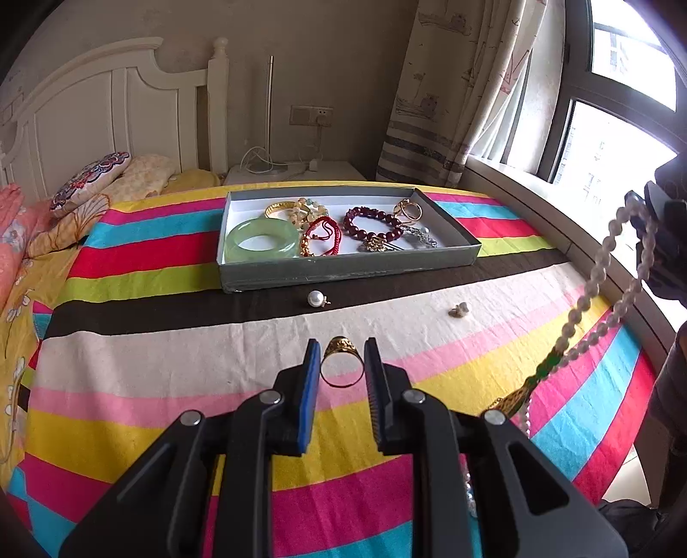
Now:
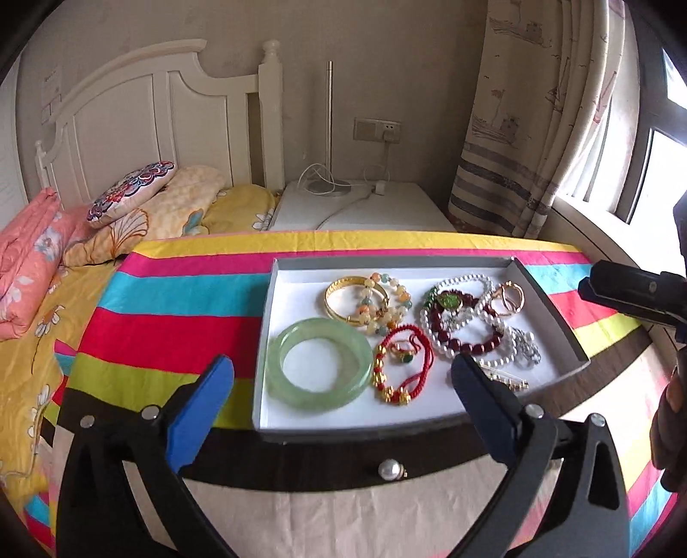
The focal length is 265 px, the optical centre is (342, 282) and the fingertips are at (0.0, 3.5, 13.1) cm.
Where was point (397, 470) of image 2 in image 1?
[321, 298]
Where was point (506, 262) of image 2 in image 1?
[408, 192]
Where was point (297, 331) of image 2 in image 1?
[246, 226]
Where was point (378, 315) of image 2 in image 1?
[303, 220]
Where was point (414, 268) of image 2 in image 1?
[332, 196]
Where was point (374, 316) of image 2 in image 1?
[300, 220]
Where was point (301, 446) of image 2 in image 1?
[250, 292]
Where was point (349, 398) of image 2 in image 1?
[283, 254]
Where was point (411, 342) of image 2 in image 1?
[325, 228]
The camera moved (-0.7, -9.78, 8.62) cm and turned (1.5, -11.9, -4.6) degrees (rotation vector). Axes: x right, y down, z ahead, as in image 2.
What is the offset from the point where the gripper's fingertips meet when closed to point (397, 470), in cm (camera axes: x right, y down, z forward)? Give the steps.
Match in image 1: (321, 298)
Lens distortion: too large to triangulate
Estimated depth ≈ 13.1 cm
Right of the camera ≈ 3.4 cm
Down from the camera ≈ 11.7 cm
Offset = (right, down, depth) - fingertips = (3.4, 11.7, 13.1) - (0.0, 3.5, 13.1) = (3.4, 8.2, 0.0) cm
Would closing now pinch that exact spot? no
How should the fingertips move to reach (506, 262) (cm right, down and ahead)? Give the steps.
Match in image 1: (408, 192)
Lens distortion: too large to triangulate
Estimated depth ≈ 28.1 cm
Right of the camera ≈ 20.2 cm
Down from the camera ≈ -2.5 cm
Offset = (right, down, depth) - fingertips = (20.2, -2.5, 28.1) - (0.0, 3.5, 13.1) = (20.2, -6.0, 15.0) cm
Would closing now pinch that exact spot? no
